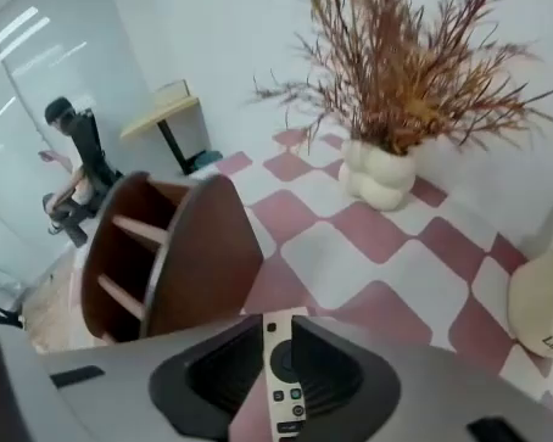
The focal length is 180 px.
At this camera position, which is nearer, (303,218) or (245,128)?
(303,218)

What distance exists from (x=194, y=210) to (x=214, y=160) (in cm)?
148.7

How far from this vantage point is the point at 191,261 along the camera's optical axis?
3.96 inches

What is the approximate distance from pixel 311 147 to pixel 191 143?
1773 millimetres

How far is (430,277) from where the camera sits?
16.0cm

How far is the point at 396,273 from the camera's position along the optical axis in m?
0.171

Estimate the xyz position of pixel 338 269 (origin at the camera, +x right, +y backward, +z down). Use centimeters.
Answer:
(6.5, -18.5, 5.1)

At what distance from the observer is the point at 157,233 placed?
0.104 metres

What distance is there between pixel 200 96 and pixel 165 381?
4.684 feet

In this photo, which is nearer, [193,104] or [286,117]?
[286,117]

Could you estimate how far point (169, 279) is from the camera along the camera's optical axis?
86 millimetres

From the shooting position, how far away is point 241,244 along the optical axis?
6.00 inches

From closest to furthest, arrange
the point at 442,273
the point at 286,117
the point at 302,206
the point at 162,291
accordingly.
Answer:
the point at 162,291, the point at 442,273, the point at 302,206, the point at 286,117

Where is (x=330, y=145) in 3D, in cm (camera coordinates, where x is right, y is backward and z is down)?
(10.6, -34.0, -14.8)

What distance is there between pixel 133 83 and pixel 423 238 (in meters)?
2.081

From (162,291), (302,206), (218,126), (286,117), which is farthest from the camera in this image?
(218,126)

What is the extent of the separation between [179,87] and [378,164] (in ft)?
5.439

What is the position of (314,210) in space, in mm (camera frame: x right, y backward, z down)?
(51, -243, -15)

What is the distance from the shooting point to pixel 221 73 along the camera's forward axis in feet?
1.999

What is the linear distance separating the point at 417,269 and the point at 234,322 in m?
0.192

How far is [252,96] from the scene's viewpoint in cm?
52.9

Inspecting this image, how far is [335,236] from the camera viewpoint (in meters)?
0.212

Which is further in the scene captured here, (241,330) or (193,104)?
(193,104)
